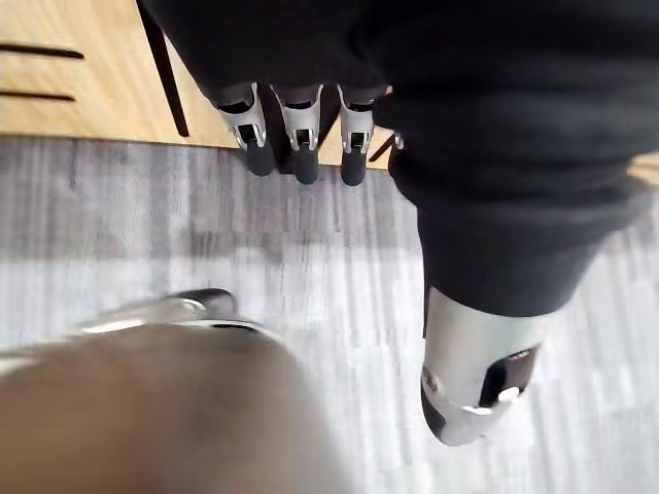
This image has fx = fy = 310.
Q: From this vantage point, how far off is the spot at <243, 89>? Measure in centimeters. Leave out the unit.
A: 11
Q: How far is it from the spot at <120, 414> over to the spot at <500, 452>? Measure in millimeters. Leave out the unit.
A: 834
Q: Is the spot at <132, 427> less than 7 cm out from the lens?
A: No
